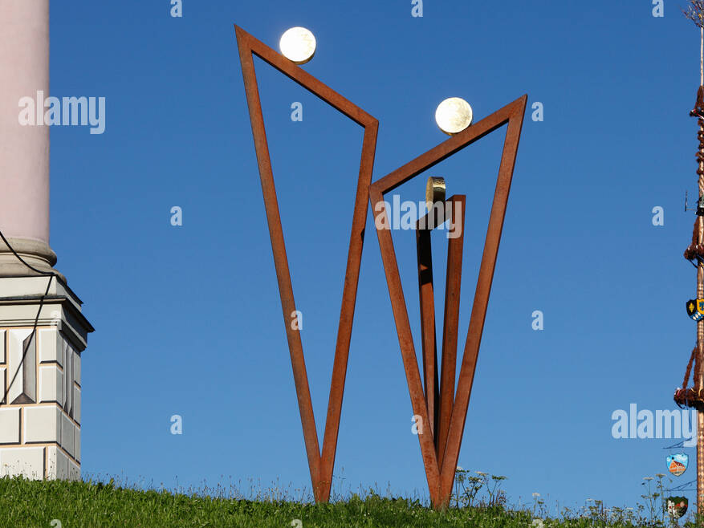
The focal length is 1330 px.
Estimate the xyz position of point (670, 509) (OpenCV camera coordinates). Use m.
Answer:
(3.60, 2.77, 14.91)

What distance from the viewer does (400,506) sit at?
49.5 feet

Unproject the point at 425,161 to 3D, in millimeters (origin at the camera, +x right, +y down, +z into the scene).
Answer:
(867, -1214, 15765)

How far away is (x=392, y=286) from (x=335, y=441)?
1939 millimetres

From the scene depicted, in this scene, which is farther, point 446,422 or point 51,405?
point 51,405

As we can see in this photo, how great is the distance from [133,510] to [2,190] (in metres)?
8.38

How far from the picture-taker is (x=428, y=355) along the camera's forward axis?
1589cm

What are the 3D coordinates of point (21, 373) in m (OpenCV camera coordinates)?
(-4.79, 1.59, 19.60)

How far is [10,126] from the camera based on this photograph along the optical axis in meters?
20.4

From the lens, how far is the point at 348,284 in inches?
629

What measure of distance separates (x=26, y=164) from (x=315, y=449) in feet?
24.8

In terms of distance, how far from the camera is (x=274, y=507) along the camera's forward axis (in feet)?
46.2

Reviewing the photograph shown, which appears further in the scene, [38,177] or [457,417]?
[38,177]

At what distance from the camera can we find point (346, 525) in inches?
510

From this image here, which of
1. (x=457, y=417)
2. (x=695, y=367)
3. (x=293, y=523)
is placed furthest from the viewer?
(x=695, y=367)

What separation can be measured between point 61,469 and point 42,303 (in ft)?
7.99

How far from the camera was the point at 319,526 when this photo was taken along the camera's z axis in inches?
504

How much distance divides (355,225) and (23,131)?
267 inches

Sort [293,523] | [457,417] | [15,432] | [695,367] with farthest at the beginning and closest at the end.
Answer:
[695,367] > [15,432] > [457,417] > [293,523]

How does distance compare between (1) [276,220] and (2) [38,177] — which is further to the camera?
(2) [38,177]

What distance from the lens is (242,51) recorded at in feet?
54.0

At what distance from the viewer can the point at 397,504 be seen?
50.0ft

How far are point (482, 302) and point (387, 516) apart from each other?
9.68ft
